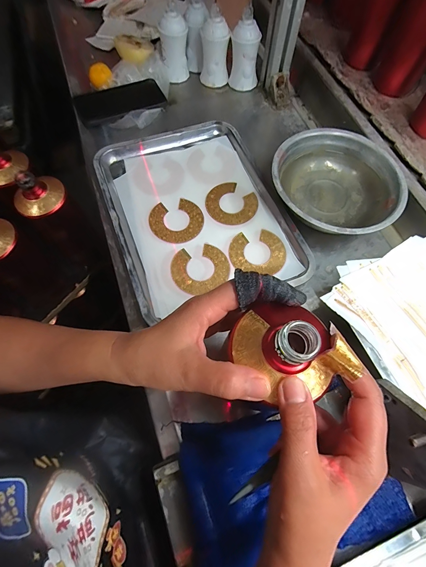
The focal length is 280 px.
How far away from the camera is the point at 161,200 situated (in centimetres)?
46.1

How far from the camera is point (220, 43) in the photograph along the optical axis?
52.5 cm

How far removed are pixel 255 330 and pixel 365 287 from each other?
22.3cm

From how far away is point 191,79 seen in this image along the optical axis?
0.60 m

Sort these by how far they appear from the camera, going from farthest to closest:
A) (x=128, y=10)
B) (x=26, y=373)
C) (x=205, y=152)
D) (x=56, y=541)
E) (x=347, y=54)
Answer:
(x=128, y=10) → (x=347, y=54) → (x=205, y=152) → (x=26, y=373) → (x=56, y=541)

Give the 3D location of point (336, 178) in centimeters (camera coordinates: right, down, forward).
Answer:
(21.6, -18.4, 49.1)

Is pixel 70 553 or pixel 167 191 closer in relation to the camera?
pixel 70 553

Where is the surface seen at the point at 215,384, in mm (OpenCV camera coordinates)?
(2, 66, 183)

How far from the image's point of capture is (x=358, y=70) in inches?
23.31

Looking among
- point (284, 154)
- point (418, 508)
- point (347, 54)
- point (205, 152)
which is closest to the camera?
point (418, 508)

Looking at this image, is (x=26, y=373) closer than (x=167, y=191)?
Yes

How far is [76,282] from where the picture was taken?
1.823 ft

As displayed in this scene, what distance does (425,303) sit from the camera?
348mm

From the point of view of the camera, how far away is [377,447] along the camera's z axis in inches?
6.82

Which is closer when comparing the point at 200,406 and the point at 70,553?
the point at 70,553

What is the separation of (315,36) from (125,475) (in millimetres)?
881

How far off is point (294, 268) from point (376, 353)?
155 millimetres

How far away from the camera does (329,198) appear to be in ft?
1.55

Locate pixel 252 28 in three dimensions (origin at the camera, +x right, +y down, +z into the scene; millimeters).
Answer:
(72, -464, 511)

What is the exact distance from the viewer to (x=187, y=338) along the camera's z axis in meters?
0.21

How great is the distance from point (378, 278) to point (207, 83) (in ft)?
1.70

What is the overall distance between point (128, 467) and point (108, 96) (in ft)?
2.09

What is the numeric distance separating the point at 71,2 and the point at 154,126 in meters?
0.53
